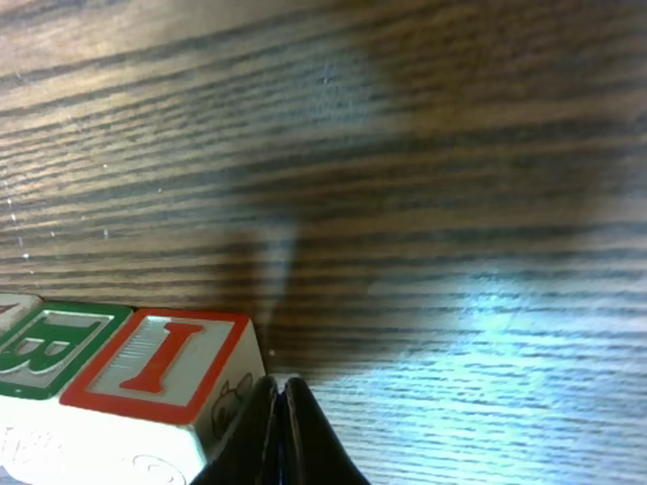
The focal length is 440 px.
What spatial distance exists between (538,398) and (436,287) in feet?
0.103

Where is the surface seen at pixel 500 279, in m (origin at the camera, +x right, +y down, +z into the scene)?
(0.030, 0.006, 0.077)

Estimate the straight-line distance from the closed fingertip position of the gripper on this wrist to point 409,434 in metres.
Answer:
0.032

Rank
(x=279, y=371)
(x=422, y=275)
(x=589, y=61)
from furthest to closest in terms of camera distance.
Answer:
1. (x=279, y=371)
2. (x=422, y=275)
3. (x=589, y=61)

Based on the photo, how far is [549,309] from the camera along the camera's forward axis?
79 mm

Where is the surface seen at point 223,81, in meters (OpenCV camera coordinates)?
(-0.016, -0.026, 0.070)

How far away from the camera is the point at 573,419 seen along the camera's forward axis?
0.293ft

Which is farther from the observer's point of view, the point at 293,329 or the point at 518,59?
the point at 293,329

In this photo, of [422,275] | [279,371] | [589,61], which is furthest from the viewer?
[279,371]

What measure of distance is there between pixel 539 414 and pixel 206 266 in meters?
0.073

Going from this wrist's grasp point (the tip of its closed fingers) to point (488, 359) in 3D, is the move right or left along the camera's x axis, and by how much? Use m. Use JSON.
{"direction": "right", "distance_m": 0.041}

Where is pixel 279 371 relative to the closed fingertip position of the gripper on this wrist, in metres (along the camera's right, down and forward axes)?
(0.000, -0.005, 0.006)

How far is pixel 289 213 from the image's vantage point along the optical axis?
0.080 metres

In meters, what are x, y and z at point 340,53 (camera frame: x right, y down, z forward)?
(0.002, -0.028, 0.064)

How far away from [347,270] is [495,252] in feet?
0.083

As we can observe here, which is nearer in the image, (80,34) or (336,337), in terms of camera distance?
(80,34)

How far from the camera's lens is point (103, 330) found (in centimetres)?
9.4

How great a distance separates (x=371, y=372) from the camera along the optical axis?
9.5 cm

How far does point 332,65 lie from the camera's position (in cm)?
6.6

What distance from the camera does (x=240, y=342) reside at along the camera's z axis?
88 millimetres

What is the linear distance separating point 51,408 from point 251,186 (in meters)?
0.056

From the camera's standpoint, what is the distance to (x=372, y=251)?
0.080m

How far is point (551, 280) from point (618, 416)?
33 millimetres

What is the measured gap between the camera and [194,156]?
78 millimetres

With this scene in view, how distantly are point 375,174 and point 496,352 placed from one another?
1.64 inches

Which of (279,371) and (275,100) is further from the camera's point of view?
(279,371)
